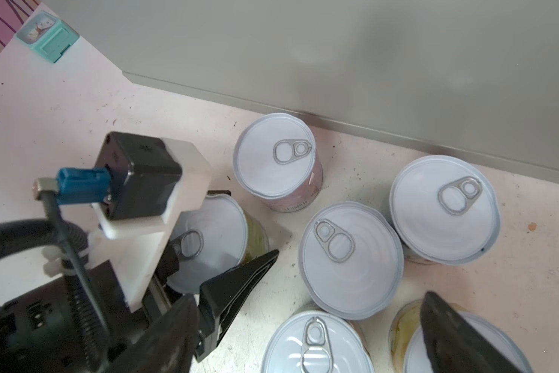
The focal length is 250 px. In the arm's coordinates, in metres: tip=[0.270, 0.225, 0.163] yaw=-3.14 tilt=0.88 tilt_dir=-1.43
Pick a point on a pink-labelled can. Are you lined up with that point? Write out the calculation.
Pink-labelled can: at (277, 156)
Where the gripper would land if lowered vertically: (323, 291)
Error right in the picture ≈ -0.037 m
Error up in the picture ≈ 0.100 m
Picture right, in the arm's axes = (cos(yaw), sin(yaw)) = (cos(-3.14), sin(-3.14)) = (-1.000, -0.002)
Picture up, in the arm's axes = (-sin(yaw), cos(yaw)) = (0.002, -1.000)
Move = error right × picture right + error up × picture up = -0.037 × (-1.000, -0.002) + 0.100 × (0.002, -1.000) = (0.037, -0.100) m
Goal = tip + move = (0.270, 0.225) + (0.037, -0.100) = (0.307, 0.125) m
Distance to move = √(0.037² + (-0.100)²) = 0.107 m
Lined up (within 0.02 m)? 0.107 ≥ 0.02, so no
